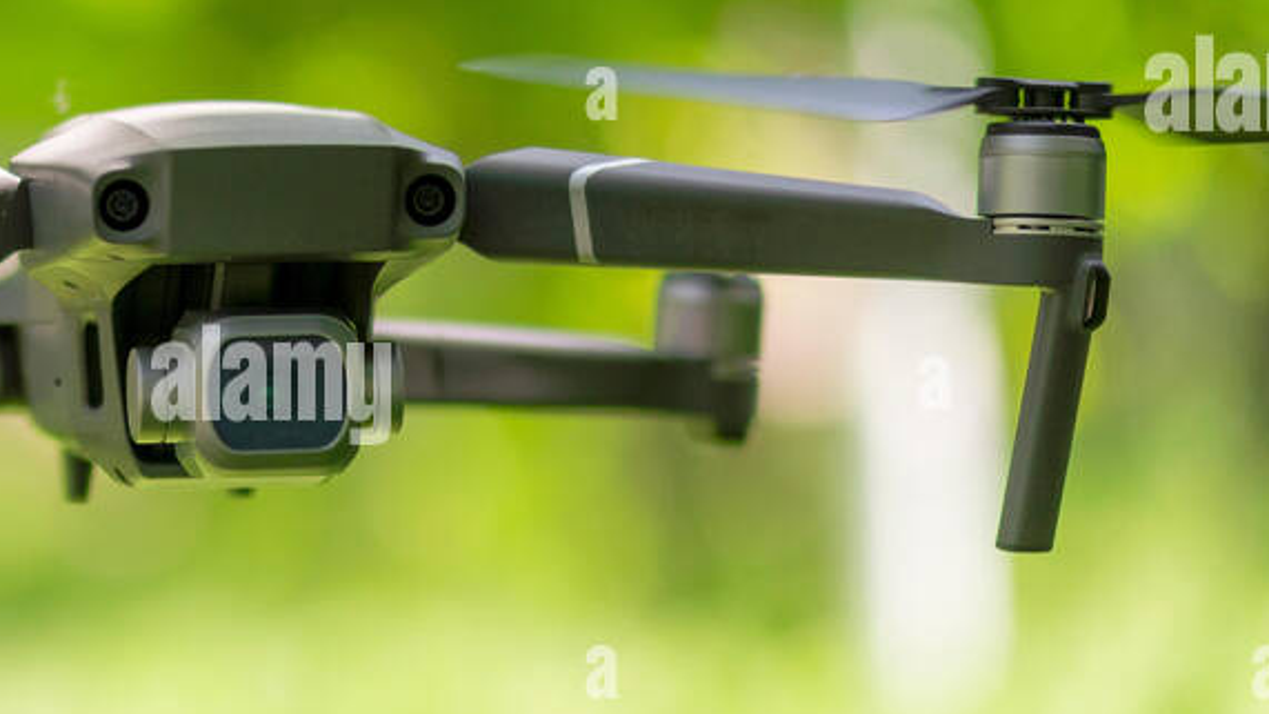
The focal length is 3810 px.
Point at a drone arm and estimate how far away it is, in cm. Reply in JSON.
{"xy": [816, 241], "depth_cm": 72.8}
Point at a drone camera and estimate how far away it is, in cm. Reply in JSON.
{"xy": [263, 394], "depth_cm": 69.0}
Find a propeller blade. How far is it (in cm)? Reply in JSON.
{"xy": [741, 85], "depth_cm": 76.8}
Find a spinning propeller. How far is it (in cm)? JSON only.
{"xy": [956, 98], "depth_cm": 75.4}
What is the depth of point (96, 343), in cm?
71.7
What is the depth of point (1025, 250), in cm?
74.5
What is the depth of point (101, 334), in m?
0.712
